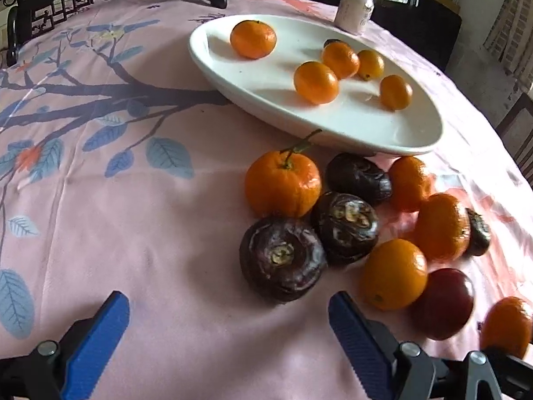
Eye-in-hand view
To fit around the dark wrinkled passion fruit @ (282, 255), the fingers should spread 3.9cm.
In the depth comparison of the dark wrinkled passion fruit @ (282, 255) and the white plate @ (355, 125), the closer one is the dark wrinkled passion fruit.
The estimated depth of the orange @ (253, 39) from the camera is 21.5cm.
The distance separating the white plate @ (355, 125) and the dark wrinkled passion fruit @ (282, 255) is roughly 14.9cm.
